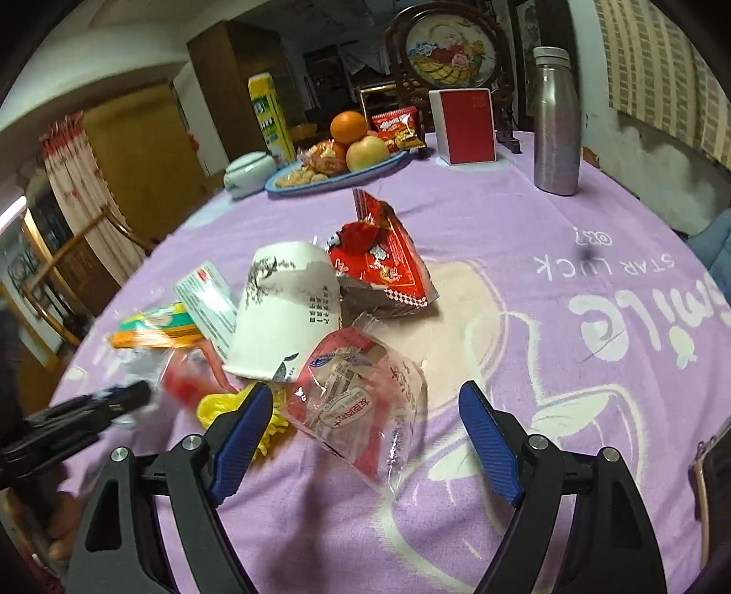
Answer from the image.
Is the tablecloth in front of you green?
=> No, it's purple.
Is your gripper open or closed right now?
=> My gripper is open.
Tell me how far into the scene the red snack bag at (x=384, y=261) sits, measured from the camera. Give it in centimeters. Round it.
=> Depth: 21cm.
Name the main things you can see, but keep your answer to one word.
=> Tabletop
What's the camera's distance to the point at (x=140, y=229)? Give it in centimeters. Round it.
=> Approximately 150cm.
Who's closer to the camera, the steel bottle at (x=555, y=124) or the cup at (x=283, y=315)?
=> The cup, by the look of it.
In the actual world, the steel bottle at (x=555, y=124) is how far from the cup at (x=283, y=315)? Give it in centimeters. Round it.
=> I get 39cm.
